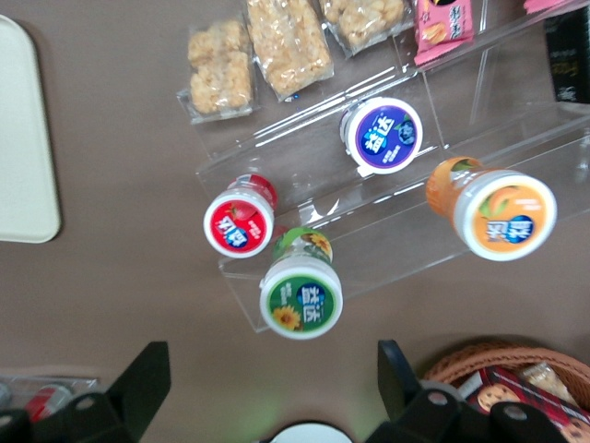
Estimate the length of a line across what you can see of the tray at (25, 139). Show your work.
True span ≈ 25.2 cm
Edges: (31, 38), (31, 243)
Span in the image = 243 - 38 = 205 px
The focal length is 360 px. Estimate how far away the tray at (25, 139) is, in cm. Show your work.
Distance from the camera = focal length · true span / span in the image = 360 · 25.2 / 205 = 44.3 cm
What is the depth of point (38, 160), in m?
0.438
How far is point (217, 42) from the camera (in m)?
0.364
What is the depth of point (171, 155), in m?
0.435
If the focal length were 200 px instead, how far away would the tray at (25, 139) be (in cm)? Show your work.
Distance from the camera = focal length · true span / span in the image = 200 · 25.2 / 205 = 24.6 cm
